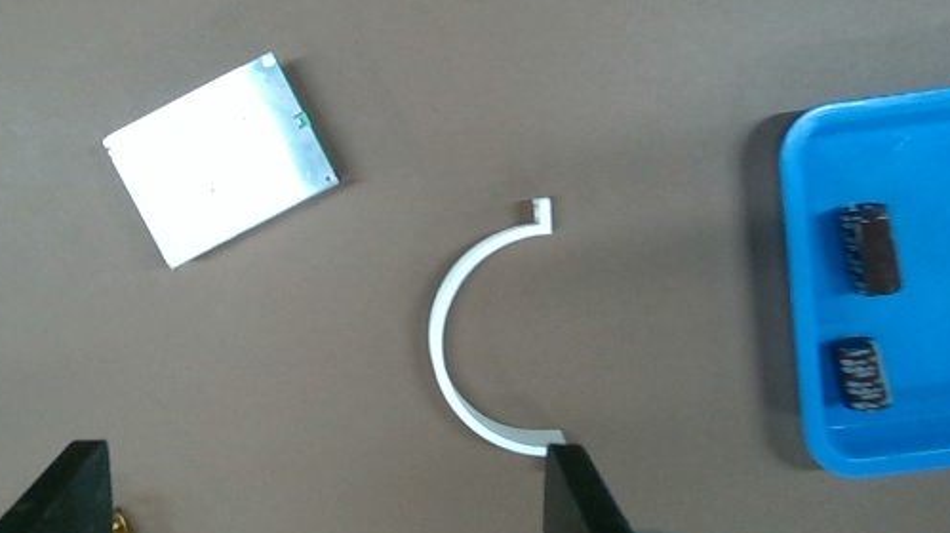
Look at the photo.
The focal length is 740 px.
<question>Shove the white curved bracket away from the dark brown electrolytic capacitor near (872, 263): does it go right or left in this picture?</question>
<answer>Left</answer>
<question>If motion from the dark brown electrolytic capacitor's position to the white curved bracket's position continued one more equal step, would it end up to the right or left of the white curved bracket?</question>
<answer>Left</answer>
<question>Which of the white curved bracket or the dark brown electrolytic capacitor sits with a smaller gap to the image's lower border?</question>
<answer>The white curved bracket</answer>
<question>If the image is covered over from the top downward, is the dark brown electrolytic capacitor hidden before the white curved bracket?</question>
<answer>Yes</answer>
